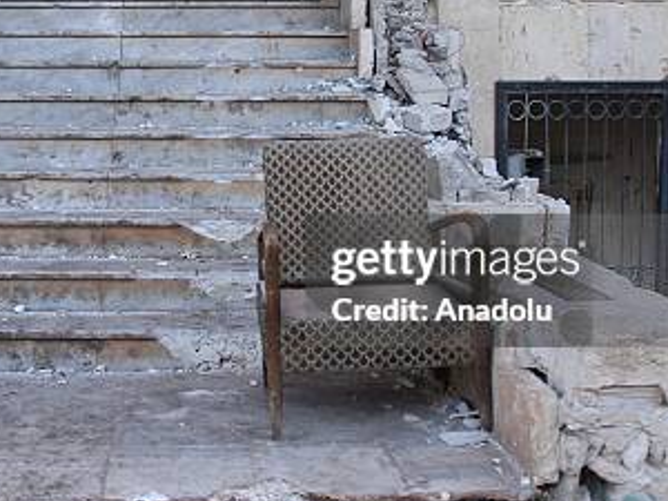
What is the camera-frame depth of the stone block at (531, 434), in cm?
339.3
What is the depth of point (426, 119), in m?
5.965
